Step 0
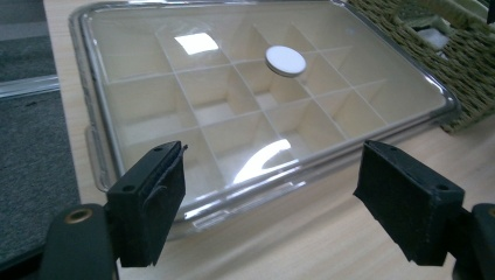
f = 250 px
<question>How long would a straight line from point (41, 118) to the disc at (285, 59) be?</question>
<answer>approximately 1074 mm</answer>
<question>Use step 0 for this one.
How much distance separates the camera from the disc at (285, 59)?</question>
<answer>approximately 213 mm</answer>
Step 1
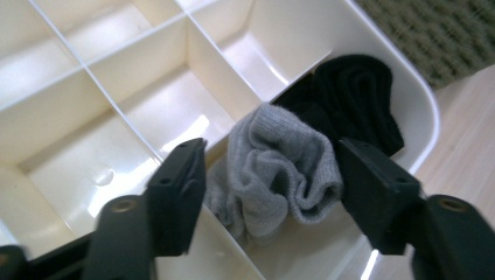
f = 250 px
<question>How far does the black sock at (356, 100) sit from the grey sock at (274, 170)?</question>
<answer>approximately 59 mm</answer>
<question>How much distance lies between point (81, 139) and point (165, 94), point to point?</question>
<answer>approximately 55 mm</answer>
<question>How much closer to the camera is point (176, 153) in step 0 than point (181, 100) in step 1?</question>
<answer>78 mm</answer>
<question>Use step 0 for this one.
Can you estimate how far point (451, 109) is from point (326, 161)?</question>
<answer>approximately 153 mm</answer>
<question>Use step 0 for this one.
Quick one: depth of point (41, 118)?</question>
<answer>approximately 932 mm</answer>
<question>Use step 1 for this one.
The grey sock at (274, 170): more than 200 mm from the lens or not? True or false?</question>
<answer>false</answer>
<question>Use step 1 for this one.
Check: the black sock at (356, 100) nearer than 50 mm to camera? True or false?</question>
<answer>false</answer>
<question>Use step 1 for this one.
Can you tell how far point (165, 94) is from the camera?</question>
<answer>approximately 167 mm</answer>
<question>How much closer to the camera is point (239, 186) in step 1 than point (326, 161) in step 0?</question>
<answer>65 mm</answer>
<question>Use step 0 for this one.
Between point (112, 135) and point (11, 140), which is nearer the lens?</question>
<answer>point (112, 135)</answer>
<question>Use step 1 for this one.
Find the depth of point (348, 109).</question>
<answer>approximately 124 mm</answer>
